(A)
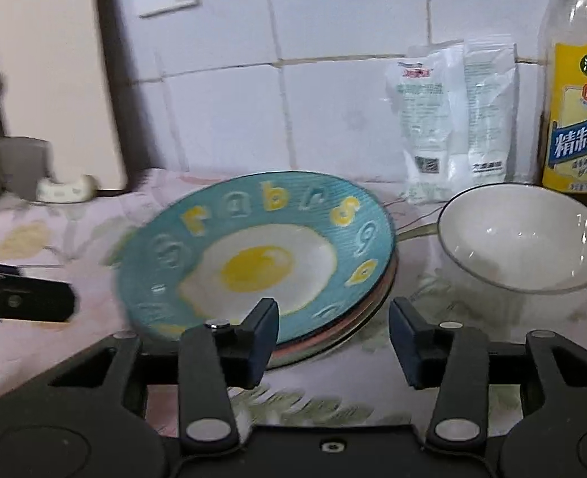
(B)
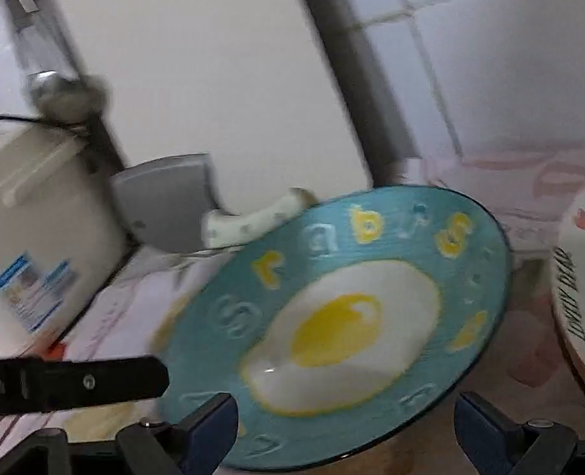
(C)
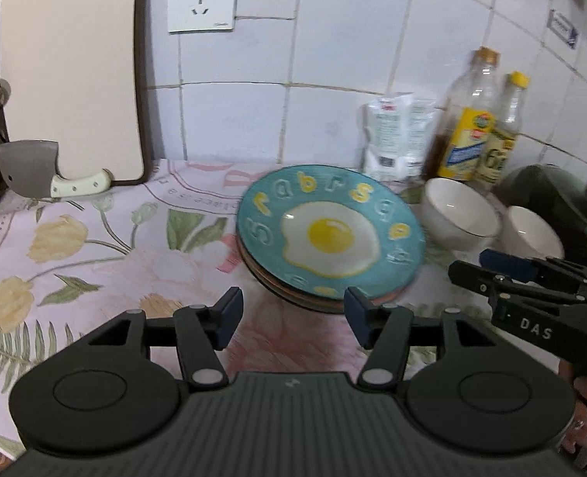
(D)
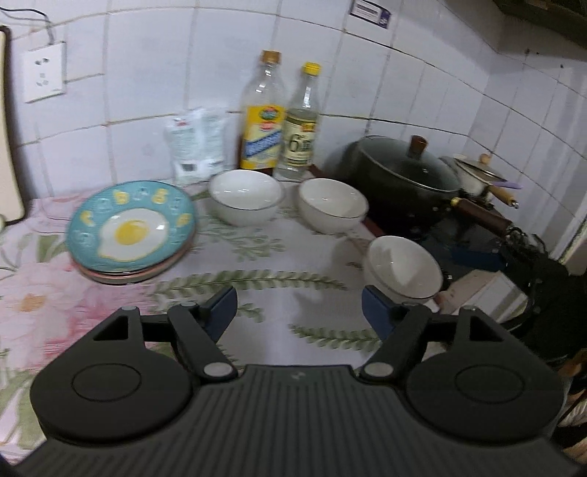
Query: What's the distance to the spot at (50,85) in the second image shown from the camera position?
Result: It's roughly 0.422 meters from the lens.
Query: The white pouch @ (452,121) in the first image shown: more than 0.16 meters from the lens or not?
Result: yes
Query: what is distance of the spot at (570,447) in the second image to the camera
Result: About 0.073 meters.
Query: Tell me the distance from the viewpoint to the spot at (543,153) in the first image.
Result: About 0.317 meters.
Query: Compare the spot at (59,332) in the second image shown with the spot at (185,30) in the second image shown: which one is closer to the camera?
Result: The spot at (185,30) in the second image shown is closer.
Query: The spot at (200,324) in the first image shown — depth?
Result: Close to 0.274 meters.
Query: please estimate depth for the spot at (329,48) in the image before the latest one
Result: It's 0.329 meters away.
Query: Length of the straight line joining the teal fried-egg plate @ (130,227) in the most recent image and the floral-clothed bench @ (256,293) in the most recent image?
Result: Best guess: 0.211 meters.
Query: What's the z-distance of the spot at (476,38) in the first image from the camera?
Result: It's roughly 0.319 meters from the lens.
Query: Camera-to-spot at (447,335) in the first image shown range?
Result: Its depth is about 0.093 meters.
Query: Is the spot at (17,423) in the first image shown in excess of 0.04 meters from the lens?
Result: yes
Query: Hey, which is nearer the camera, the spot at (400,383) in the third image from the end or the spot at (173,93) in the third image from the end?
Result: The spot at (400,383) in the third image from the end is nearer the lens.
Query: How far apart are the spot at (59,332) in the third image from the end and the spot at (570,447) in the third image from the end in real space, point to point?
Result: Looks like 0.492 meters.
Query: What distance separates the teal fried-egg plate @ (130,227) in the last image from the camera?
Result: Somewhere near 0.353 meters.
